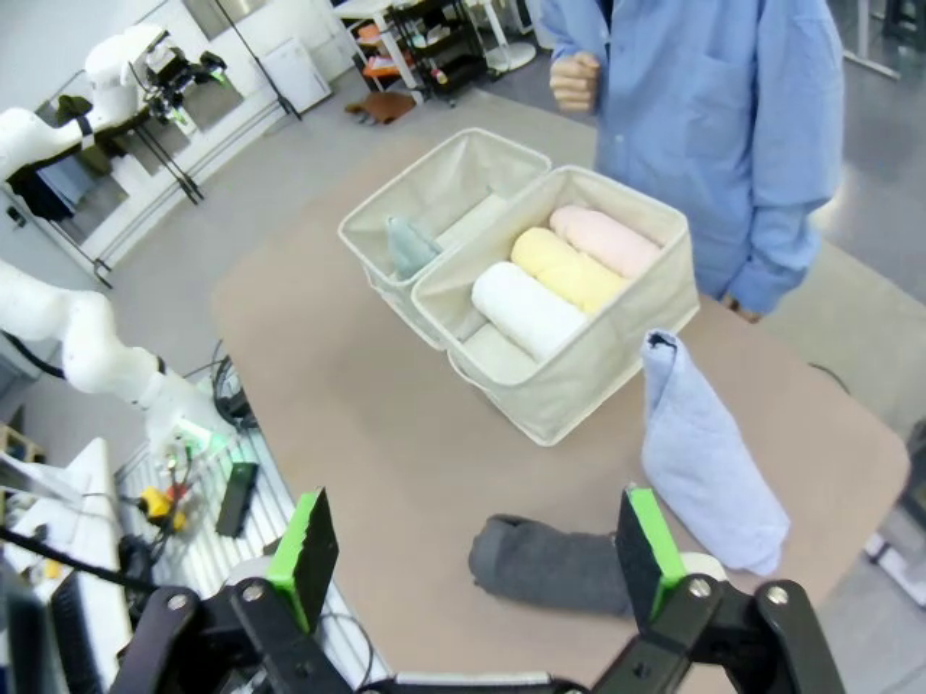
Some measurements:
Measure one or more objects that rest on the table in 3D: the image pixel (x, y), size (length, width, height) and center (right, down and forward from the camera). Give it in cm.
light blue folded cloth: [695, 454], [20.3, 8.1, 18.8], [22.6, 11.4, 42.7] cm
dark gray rolled cloth: [518, 558], [15.6, 7.8, 8.1], [9.3, 22.1, 48.3] cm
beige fabric storage bin: [547, 402], [30.1, 23.8, 14.3], [11.7, -6.0, 63.2] cm

